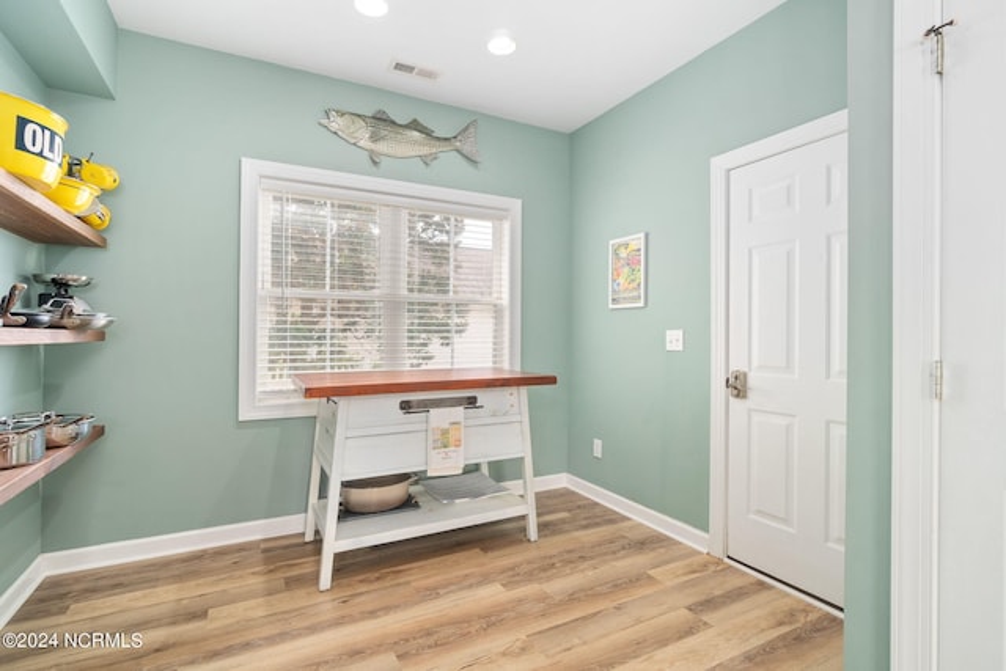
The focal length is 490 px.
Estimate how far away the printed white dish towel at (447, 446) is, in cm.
244.9
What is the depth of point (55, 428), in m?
2.021
